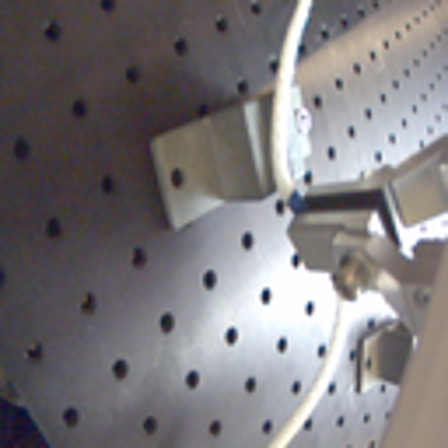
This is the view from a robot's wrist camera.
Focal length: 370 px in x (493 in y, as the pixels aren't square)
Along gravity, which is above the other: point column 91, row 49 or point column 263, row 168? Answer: Point column 263, row 168 is higher.
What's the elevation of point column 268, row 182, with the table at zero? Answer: Its height is 0.03 m.
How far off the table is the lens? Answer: The camera is at 0.13 m.
